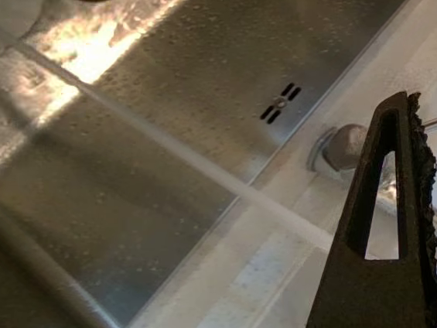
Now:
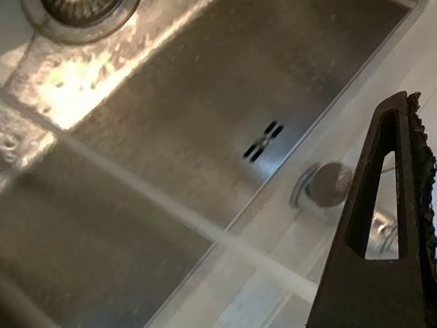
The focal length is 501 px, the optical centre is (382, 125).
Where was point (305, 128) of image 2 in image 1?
[322, 90]
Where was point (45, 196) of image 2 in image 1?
[62, 155]
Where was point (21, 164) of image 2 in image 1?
[38, 122]
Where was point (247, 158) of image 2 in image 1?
[264, 119]
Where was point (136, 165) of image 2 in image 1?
[153, 125]
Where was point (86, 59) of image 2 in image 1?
[102, 16]
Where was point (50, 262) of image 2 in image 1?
[69, 219]
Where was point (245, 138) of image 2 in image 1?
[262, 100]
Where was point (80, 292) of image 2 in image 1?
[99, 249]
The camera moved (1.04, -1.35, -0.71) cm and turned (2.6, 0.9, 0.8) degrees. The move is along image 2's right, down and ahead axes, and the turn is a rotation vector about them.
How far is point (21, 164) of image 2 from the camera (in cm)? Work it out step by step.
In image 1: (38, 122)
Lens distortion: small
With the camera's turn undone = (38, 122) rotated by (-2.6, -0.9, -0.8) degrees = (26, 150)
Disparity in y = 150 − 164 = -14 px
Pixels from centre = 150 − 125 = 25 px
Depth = (focal length × move down − pixels from centre × move ahead) ÷ disparity = (501 × (-1.35) − 25 × (-0.71)) ÷ (-14) = (-676.35 − (-17.75)) ÷ (-14) = -658.6 ÷ (-14) = 47.0 cm
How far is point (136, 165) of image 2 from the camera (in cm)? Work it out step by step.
In image 1: (153, 125)
Lens distortion: small
With the camera's turn undone = (153, 125) rotated by (-2.6, -0.9, -0.8) degrees = (143, 151)
Disparity in y = 151 − 165 = -14 px
Pixels from centre = 151 − 125 = 26 px
Depth = (focal length × move down − pixels from centre × move ahead) ÷ disparity = (501 × (-1.35) − 26 × (-0.71)) ÷ (-14) = (-676.35 − (-18.46)) ÷ (-14) = -657.89 ÷ (-14) = 47.0 cm
